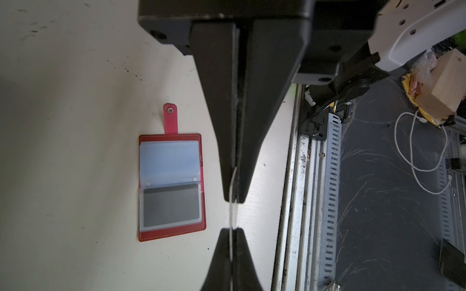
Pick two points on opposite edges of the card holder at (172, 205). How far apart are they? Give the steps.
True size ≈ 19.9 cm
Edge pixels: (165, 104), (172, 235)
Size in the image = sqrt((172 - 165)^2 + (235 - 104)^2) = 131 px
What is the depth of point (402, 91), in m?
0.472
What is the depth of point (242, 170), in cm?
8.3
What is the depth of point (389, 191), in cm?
39.7
